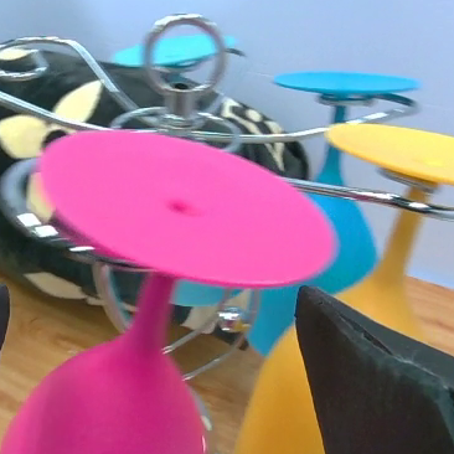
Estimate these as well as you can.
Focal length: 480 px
<question>Which way, and how far, should the hand shift sideways to be centered on the disc at pixel 179,206?</question>
<answer>The left/right gap between the gripper fingers and the disc at pixel 179,206 measures 0.3 inches to the right.</answer>
<question>How close are the fingertips to the stem at pixel 145,333, distance-wise?</question>
<answer>Measured from the fingertips, the stem at pixel 145,333 is 0.5 inches away.</answer>
